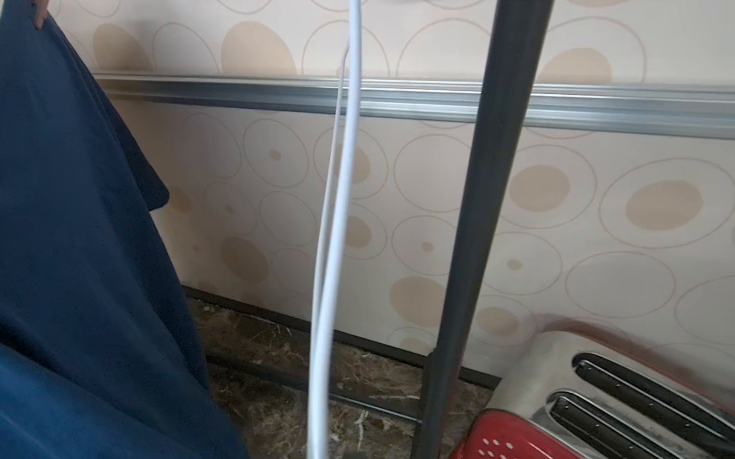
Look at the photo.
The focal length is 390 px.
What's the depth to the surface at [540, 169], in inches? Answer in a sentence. From where the picture was taken, the surface at [540, 169] is about 18.2 in away.
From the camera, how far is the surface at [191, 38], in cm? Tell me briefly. The surface at [191, 38] sits 47.2 cm from the camera.
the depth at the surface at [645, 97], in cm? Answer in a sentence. The surface at [645, 97] appears at a camera distance of 36.8 cm.
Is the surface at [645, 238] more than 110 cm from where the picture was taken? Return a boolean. False
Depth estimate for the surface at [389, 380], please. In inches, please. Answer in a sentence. Relative to the camera, the surface at [389, 380] sits at a depth of 25.5 in.
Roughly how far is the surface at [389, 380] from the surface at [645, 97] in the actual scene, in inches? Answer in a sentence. The distance from the surface at [389, 380] to the surface at [645, 97] is 18.7 in.
